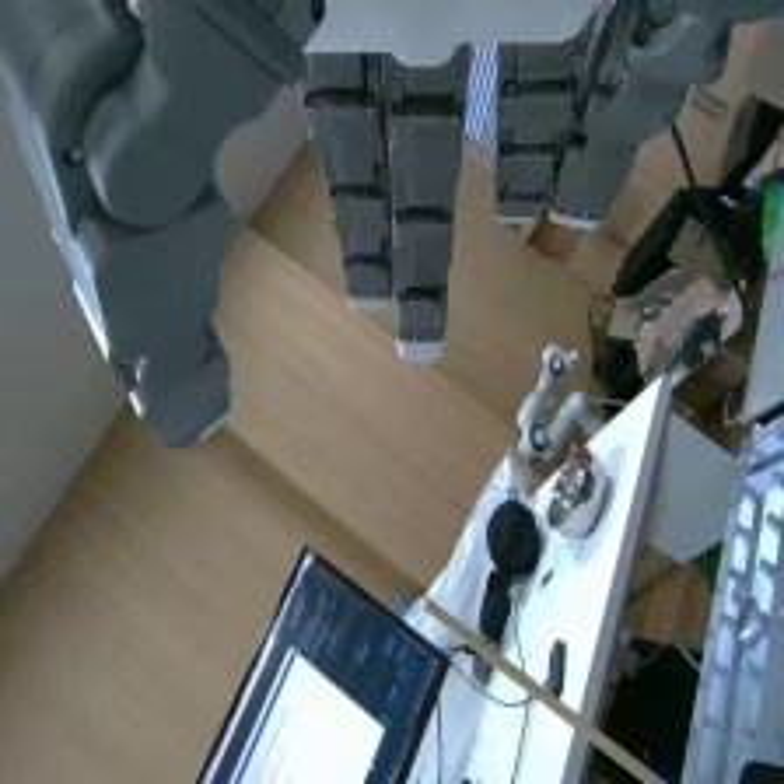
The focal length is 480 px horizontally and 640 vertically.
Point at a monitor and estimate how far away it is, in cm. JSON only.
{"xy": [337, 691], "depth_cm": 88.0}
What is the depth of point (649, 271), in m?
2.226
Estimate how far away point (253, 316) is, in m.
2.790
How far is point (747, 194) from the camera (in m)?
1.903
